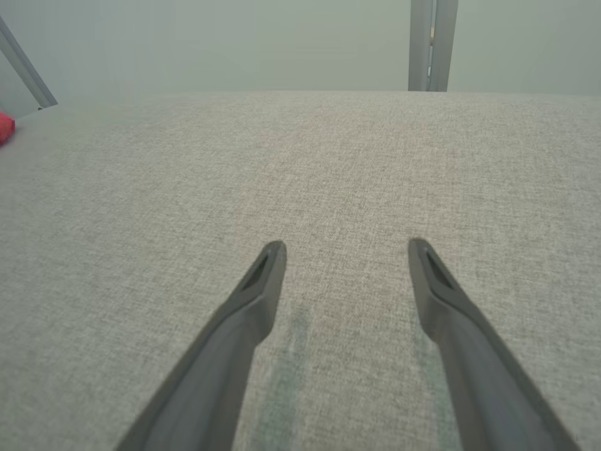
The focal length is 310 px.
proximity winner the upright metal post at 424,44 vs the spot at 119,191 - the spot at 119,191
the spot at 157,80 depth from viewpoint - 77 cm
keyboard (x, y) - can't see any keyboard
